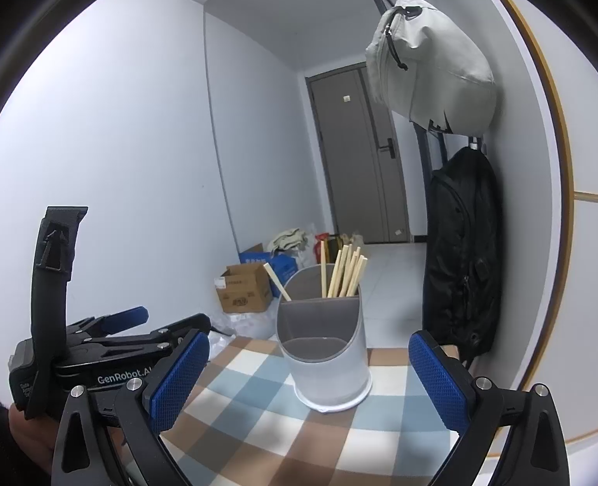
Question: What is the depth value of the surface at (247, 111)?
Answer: It's about 158.3 cm away.

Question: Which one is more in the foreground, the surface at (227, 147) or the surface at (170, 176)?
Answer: The closer one is the surface at (170, 176).

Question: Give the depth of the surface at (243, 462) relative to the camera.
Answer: The camera is 18.9 cm from the surface at (243, 462).

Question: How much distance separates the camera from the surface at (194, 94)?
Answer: It's 114.8 cm away.

